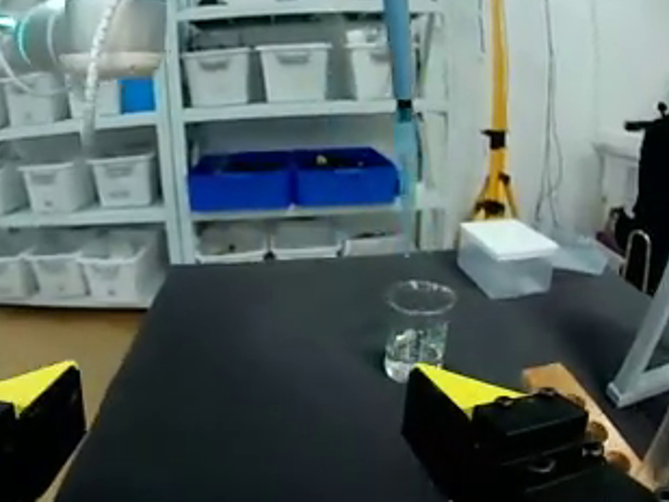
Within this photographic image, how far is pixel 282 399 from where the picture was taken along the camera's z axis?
40.1cm

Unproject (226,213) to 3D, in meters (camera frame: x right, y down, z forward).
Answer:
(-0.435, -0.152, 1.801)

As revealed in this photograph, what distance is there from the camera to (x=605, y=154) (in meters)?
2.25

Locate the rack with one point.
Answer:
[622,455]

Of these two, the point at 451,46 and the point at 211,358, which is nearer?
the point at 211,358

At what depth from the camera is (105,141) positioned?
209.4 cm

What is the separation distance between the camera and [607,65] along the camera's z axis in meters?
2.35

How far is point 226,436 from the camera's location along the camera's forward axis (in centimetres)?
35.1

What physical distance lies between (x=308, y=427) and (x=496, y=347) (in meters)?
0.23

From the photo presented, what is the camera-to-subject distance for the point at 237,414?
0.38 meters

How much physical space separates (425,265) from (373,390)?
0.32 metres

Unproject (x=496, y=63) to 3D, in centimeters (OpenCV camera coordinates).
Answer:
(70.3, -74.5, 170.3)

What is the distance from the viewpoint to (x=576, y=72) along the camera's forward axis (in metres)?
2.34

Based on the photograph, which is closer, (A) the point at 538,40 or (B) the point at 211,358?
(B) the point at 211,358

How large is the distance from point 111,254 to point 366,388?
1779 millimetres

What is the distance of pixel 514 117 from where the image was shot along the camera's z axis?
93.47 inches

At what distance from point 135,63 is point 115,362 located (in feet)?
5.22

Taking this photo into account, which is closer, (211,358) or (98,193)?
(211,358)
